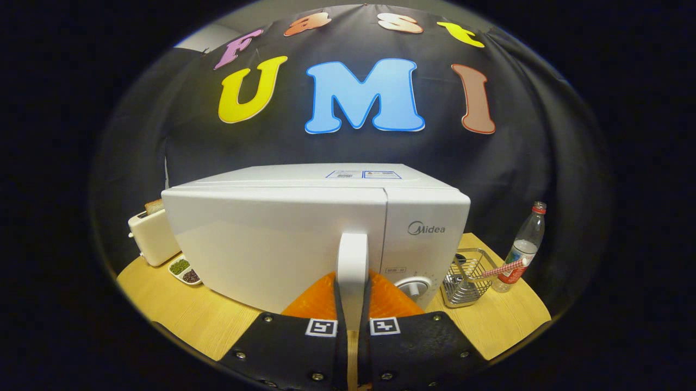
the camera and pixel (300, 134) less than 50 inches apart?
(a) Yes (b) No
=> a
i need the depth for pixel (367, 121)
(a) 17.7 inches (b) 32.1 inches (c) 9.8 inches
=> a
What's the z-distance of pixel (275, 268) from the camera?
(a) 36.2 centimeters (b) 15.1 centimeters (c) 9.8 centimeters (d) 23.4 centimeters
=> b
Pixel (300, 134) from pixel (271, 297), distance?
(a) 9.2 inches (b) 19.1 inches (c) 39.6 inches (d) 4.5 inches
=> b
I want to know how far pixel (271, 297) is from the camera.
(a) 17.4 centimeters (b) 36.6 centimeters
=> a
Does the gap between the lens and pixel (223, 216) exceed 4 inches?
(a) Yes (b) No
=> a
